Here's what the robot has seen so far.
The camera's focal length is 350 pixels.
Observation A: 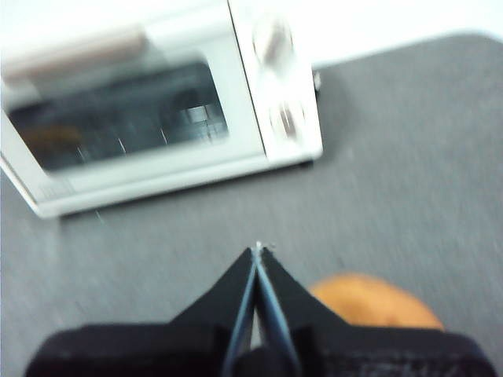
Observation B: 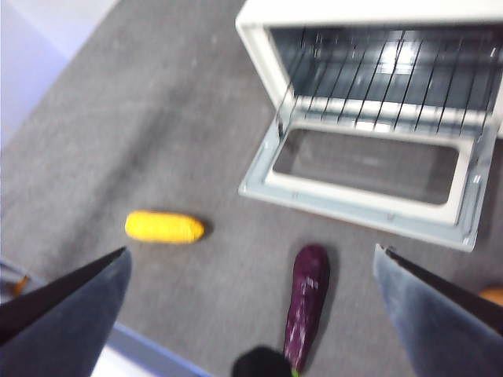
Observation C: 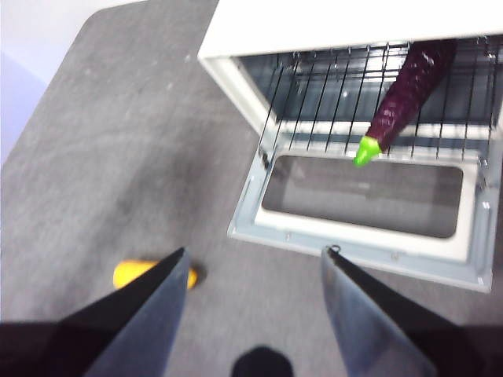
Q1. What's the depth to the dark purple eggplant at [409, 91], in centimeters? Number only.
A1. 34.6

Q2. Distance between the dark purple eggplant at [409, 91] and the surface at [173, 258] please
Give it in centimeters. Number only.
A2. 31.2

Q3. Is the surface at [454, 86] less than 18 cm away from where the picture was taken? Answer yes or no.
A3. no

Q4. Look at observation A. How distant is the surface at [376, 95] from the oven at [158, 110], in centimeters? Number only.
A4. 34.8

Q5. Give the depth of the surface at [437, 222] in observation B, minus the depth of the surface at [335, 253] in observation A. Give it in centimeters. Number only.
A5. 6.9

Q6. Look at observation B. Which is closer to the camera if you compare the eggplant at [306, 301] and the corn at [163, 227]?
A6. eggplant

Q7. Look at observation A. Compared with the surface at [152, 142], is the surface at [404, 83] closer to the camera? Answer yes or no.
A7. no

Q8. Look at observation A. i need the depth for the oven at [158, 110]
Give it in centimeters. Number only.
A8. 36.6

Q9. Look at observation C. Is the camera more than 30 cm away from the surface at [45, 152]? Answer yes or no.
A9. yes

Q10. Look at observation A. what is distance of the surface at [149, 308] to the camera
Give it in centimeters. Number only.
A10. 31.1

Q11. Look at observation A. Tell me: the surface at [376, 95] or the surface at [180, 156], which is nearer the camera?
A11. surface at [180, 156]

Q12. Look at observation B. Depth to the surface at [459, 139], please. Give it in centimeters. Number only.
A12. 42.3

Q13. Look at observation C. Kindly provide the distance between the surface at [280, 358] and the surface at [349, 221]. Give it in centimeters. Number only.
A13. 18.0

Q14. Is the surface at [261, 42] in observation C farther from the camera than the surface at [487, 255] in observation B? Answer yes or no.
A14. no

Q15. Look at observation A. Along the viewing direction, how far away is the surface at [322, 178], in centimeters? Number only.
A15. 40.9

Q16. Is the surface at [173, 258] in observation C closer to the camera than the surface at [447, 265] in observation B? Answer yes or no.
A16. yes

